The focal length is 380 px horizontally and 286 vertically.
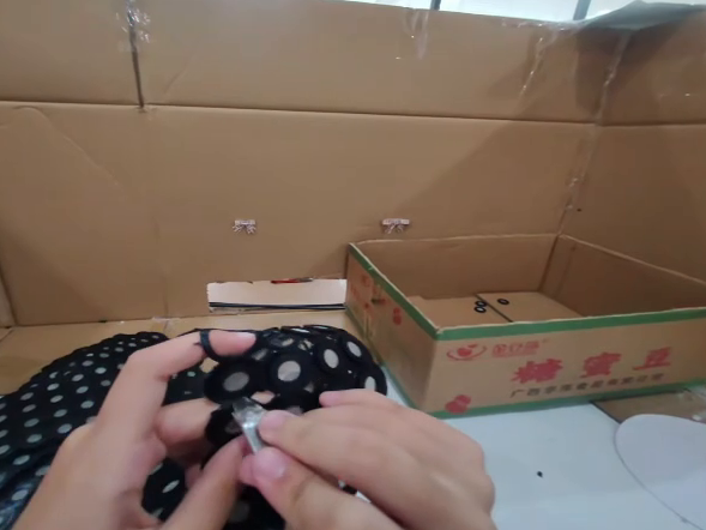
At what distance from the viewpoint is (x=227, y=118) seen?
0.47 metres

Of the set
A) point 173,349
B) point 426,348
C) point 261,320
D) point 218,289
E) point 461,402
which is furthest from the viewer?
point 218,289

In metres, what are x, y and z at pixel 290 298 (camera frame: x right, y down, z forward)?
(-0.128, 0.085, 0.754)

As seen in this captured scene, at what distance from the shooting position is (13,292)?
536 millimetres

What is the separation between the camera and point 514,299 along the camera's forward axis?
782mm

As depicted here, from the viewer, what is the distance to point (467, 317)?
712mm

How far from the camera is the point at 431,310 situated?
72.6 cm

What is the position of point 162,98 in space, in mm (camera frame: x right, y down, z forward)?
(-245, -282, 433)

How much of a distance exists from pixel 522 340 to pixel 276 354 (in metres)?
0.35

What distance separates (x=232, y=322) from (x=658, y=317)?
1.800 feet

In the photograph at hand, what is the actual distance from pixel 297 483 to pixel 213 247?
0.51 metres

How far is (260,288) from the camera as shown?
0.83 m

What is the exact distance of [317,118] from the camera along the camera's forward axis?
1.669ft

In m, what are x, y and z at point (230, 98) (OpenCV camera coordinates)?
(-0.163, -0.292, 0.459)

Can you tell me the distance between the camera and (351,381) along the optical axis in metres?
0.19

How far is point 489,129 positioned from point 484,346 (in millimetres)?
431

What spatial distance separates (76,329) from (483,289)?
0.72 m

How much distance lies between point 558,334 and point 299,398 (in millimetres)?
373

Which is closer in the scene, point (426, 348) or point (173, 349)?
point (173, 349)

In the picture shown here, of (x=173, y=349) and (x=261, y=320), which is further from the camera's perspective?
(x=261, y=320)

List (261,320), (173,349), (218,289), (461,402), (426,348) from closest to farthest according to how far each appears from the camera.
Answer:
1. (173,349)
2. (426,348)
3. (461,402)
4. (261,320)
5. (218,289)

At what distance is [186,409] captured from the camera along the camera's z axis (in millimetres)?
148
